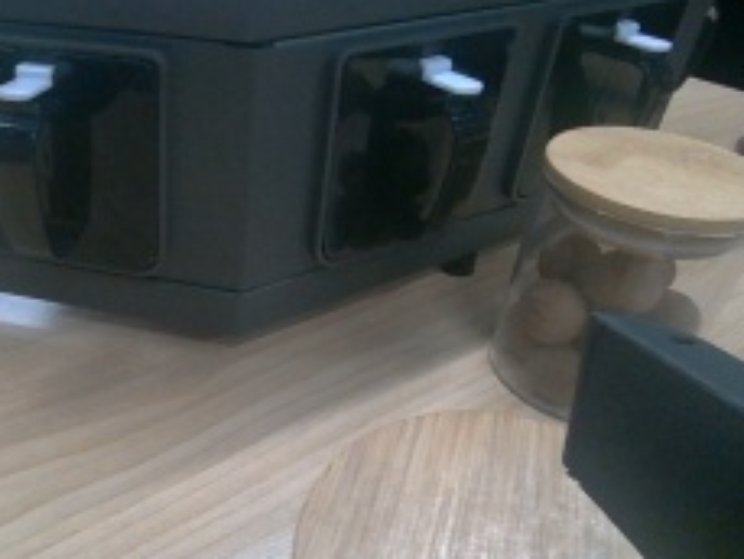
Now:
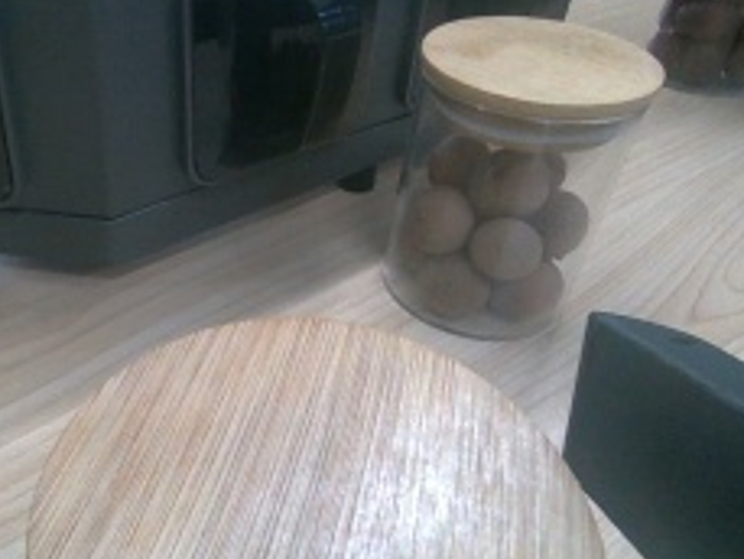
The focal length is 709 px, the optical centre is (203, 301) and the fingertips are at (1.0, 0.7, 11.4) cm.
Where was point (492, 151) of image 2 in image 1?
[603, 251]
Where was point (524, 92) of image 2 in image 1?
[650, 204]
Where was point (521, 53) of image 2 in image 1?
[642, 165]
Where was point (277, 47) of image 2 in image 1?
[405, 143]
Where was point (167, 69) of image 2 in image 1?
[309, 163]
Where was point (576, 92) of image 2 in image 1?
[701, 206]
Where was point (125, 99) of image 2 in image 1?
[269, 186]
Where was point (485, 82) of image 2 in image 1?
[611, 192]
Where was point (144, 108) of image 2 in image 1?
[284, 195]
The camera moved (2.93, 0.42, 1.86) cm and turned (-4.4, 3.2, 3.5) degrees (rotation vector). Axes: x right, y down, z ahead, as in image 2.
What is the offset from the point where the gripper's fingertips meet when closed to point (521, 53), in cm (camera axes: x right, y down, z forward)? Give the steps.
In image 1: (642, 165)
Lens distortion: small
With the camera's turn undone = (642, 165) rotated by (4.4, -3.2, -3.5) degrees = (586, 88)
Disparity in x = 586 - 521 = 65 px
Pixels from centre = 586 - 203 = 383 px
Depth = (focal length * move right - pixels from centre * move ahead) / disparity = (709 * 2.93 - 383 * 1.86) / 65 = (2077.37 - 712.38) / 65 = 1364.99 / 65 = 21.0 cm
Right of the camera = (x - centre x) * depth / focal length = (521 - 203) * 21.0 / 709 = 9.4 cm
Down from the camera = (y - centre y) * depth / focal length = (53 - 301) * 21.0 / 709 = -7.3 cm
From the fingertips = (right, down, depth) - fingertips = (9.4, -7.3, 21.0) - (1.0, 0.7, 11.4) = (8.4, -8.0, 9.6) cm
Would closing now pinch that exact spot? no
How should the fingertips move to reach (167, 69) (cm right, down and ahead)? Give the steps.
In image 1: (309, 163)
Lens distortion: small
With the camera's turn undone = (309, 163) rotated by (4.4, -3.2, -3.5) degrees = (260, 102)
Disparity in x = 260 - 167 = 93 px
Pixels from centre = 260 - 203 = 57 px
Depth = (focal length * move right - pixels from centre * move ahead) / disparity = (709 * 2.93 - 57 * 1.86) / 93 = (2077.37 - 106.02) / 93 = 1971.35 / 93 = 21.2 cm
Right of the camera = (x - centre x) * depth / focal length = (167 - 203) * 21.2 / 709 = -1.1 cm
Down from the camera = (y - centre y) * depth / focal length = (69 - 301) * 21.2 / 709 = -6.9 cm
From the fingertips = (right, down, depth) - fingertips = (-1.1, -6.9, 21.2) - (1.0, 0.7, 11.4) = (-2.1, -7.6, 9.8) cm
Would closing now pinch that exact spot? no
